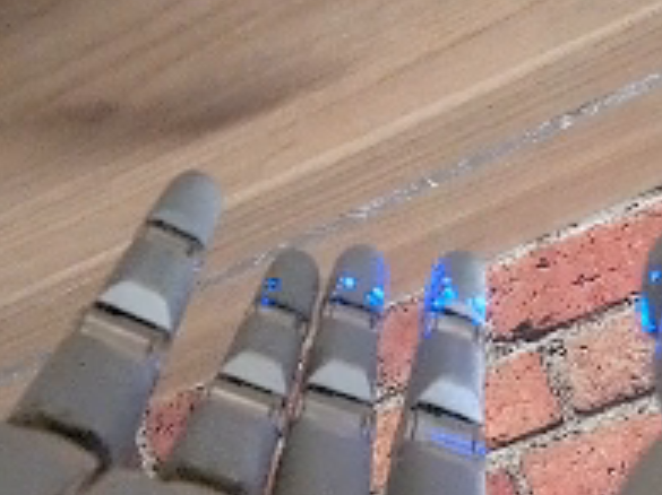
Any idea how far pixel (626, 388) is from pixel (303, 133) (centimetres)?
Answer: About 40.8 cm.
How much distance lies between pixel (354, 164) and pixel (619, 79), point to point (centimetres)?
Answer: About 12.0 cm.
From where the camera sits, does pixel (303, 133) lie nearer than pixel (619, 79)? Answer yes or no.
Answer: Yes.
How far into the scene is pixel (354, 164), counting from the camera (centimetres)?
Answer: About 30.0 cm.
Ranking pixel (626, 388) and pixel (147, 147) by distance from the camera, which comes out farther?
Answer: Pixel (626, 388).
